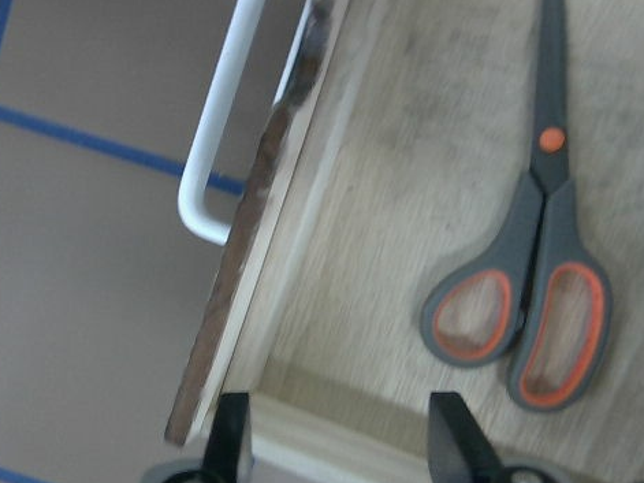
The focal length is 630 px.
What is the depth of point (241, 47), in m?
0.268
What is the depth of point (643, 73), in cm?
26.8
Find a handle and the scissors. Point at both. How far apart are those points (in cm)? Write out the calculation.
Handle: at (557, 356), depth ≈ 27.7 cm
Scissors: at (533, 294), depth ≈ 27.0 cm
Gap across the image ≈ 3.0 cm
Depth gap = 27.7 - 27.0 = 0.7 cm
Distance = sqrt(gap across the image^2 + depth gap^2) = sqrt(3.0^2 + 0.7^2) = 3.1 cm
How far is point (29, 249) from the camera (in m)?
0.428
